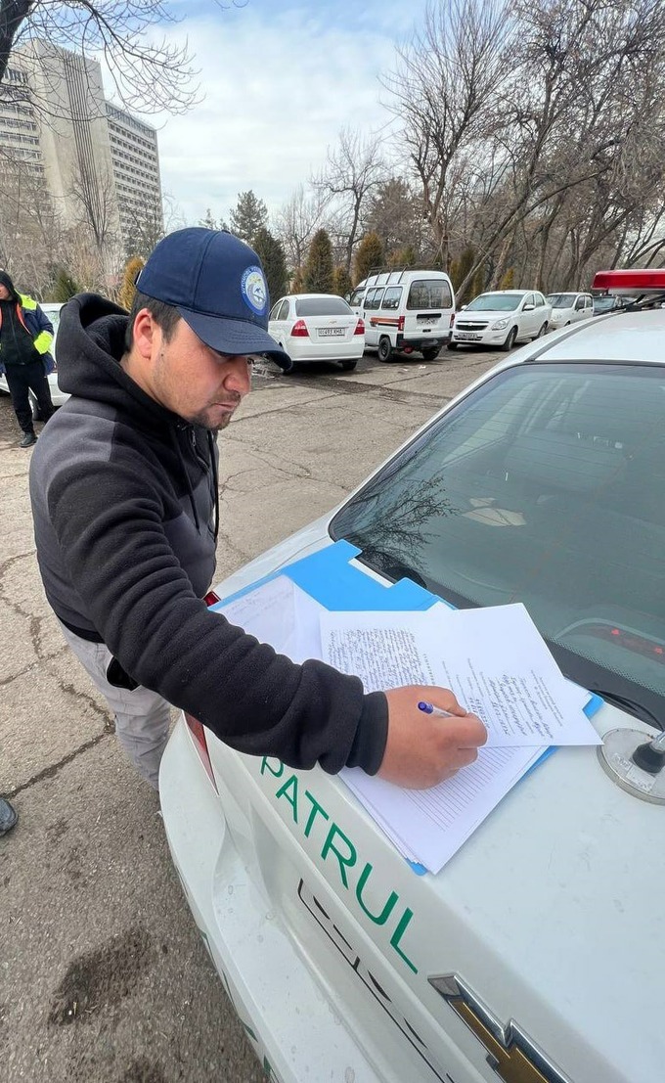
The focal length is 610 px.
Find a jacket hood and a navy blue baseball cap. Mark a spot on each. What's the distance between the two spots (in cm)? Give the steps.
Jacket hood: at (101, 358), depth ≈ 88.0 cm
Navy blue baseball cap: at (213, 291), depth ≈ 84.1 cm
Difference across the image ≈ 19.0 cm
Depth difference = 88.0 - 84.1 = 3.9 cm
Distance = √(difference across the image² + depth difference²) = √(19.0² + 3.9²) = 19.4 cm
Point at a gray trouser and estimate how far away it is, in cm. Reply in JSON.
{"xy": [127, 708], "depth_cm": 123.4}
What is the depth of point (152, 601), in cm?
71.1
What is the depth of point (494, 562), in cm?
105.4
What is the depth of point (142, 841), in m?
1.42
